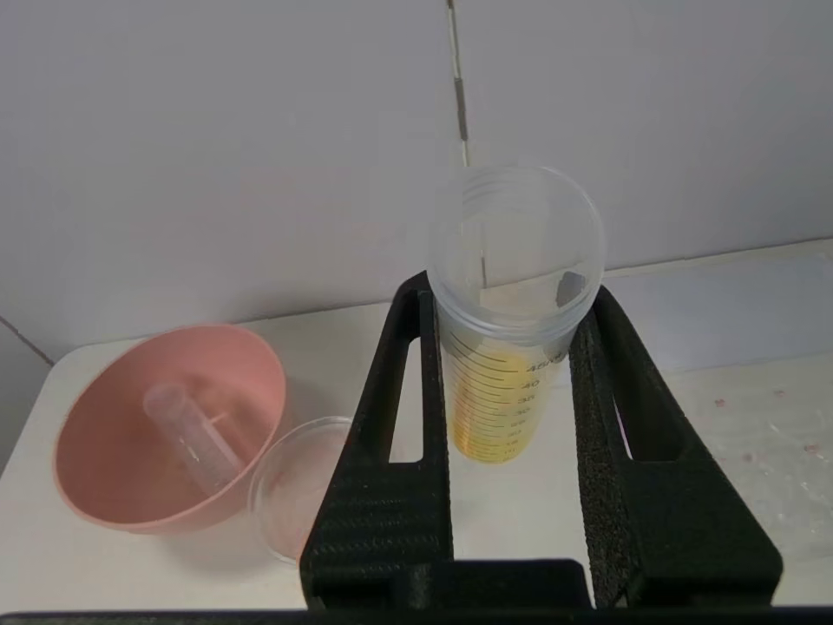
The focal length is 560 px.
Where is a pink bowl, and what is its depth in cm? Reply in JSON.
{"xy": [128, 489], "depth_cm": 38.4}
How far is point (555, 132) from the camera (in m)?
0.395
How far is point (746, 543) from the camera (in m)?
0.067
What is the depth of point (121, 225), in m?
0.412
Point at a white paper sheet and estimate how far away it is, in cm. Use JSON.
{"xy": [745, 311], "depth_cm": 45.9}
